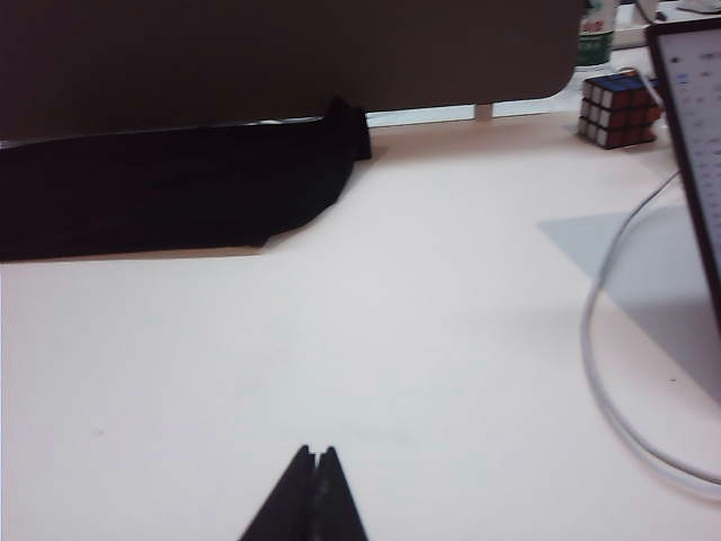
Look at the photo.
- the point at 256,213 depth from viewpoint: 18.5 in.
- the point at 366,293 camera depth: 14.4 in.
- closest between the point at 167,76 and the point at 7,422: The point at 7,422.
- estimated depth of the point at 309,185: 20.2 in.
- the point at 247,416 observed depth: 11.1 in.
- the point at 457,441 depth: 10.1 in.
